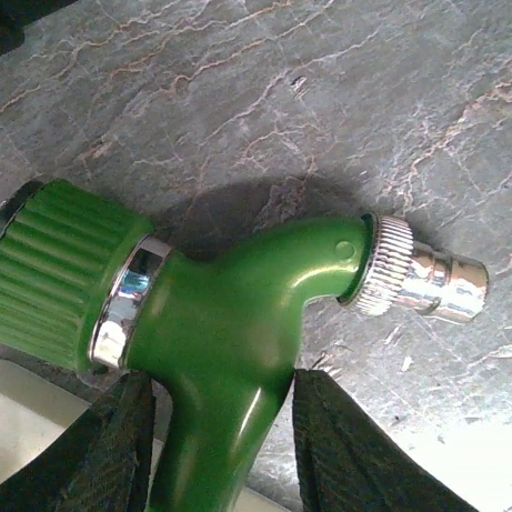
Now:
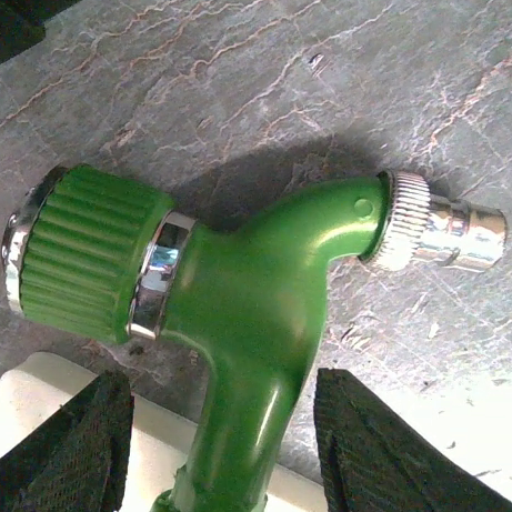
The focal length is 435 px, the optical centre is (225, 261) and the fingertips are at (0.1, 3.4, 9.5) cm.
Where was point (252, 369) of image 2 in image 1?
[222, 400]
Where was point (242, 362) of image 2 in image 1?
[210, 393]
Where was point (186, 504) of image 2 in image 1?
out of view
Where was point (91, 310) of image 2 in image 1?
[52, 334]
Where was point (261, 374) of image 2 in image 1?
[231, 405]
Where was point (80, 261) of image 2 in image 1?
[45, 283]
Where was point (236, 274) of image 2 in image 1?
[208, 308]
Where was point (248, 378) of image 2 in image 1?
[217, 408]
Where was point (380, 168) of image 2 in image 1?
[359, 196]
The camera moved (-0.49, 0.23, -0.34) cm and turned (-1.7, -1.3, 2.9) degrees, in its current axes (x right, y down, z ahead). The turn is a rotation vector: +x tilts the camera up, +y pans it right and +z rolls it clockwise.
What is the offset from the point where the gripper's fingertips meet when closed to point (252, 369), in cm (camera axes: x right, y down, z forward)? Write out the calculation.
Match in image 1: (222, 400)
Lens distortion: small
With the camera's turn undone = (222, 400) rotated by (1.7, 1.3, -2.9) degrees = (239, 386)
Parallax in y = 386 - 369 = 17 px
Pixels from centre = 386 - 261 = 125 px
Depth = (focal length * move down - pixels from centre * move ahead) / parallax = (435 * 0.23 - 125 * (-0.34)) / 17 = (100.05 - (-42.5)) / 17 = 142.55 / 17 = 8.4 cm
Right of the camera = (x - centre x) * depth / focal length = (252 - 225) * 8.4 / 435 = 0.5 cm
Down from the camera = (y - centre y) * depth / focal length = (369 - 261) * 8.4 / 435 = 2.1 cm
Offset = (right, down, depth) - fingertips = (0.5, 2.1, 8.4) - (0.1, 3.4, 9.5) = (0.4, -1.3, -1.1) cm
Between the fingers? maybe
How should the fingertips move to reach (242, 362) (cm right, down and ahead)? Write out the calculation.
Match in image 1: (210, 393)
Lens distortion: small
With the camera's turn undone = (210, 393) rotated by (1.7, 1.3, -2.9) degrees = (226, 379)
Parallax in y = 379 - 362 = 17 px
Pixels from centre = 379 - 261 = 118 px
Depth = (focal length * move down - pixels from centre * move ahead) / parallax = (435 * 0.23 - 118 * (-0.34)) / 17 = (100.05 - (-40.12)) / 17 = 140.17 / 17 = 8.2 cm
Right of the camera = (x - centre x) * depth / focal length = (242 - 225) * 8.2 / 435 = 0.3 cm
Down from the camera = (y - centre y) * depth / focal length = (362 - 261) * 8.2 / 435 = 1.9 cm
Offset = (right, down, depth) - fingertips = (0.3, 1.9, 8.2) - (0.1, 3.4, 9.5) = (0.2, -1.5, -1.3) cm
Between the fingers? no
